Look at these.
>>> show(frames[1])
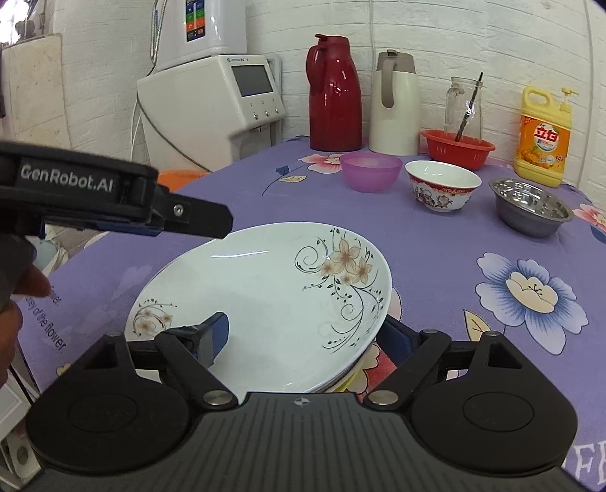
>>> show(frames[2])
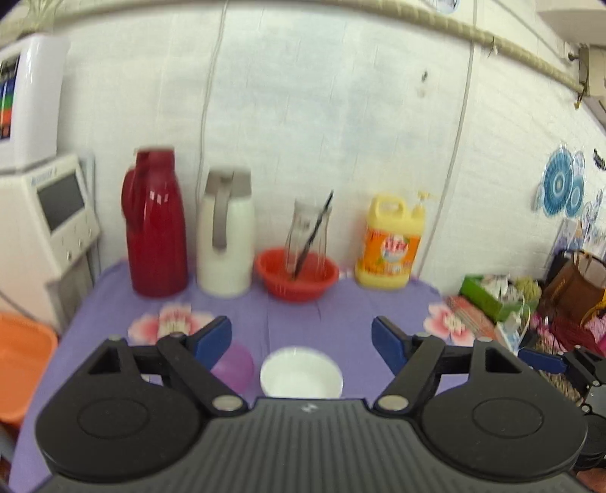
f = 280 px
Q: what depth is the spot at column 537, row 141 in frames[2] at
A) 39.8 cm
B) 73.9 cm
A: B
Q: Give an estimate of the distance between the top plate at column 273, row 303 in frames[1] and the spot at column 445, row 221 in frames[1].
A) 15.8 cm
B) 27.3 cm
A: B
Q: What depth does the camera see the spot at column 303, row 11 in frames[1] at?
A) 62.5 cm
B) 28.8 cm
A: A
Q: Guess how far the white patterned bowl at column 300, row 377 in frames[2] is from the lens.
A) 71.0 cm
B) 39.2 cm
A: B
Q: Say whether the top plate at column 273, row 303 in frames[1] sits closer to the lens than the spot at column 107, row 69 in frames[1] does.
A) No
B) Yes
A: B
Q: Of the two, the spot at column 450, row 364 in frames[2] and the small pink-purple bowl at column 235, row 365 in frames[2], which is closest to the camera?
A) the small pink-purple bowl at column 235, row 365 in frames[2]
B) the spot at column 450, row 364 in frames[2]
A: B
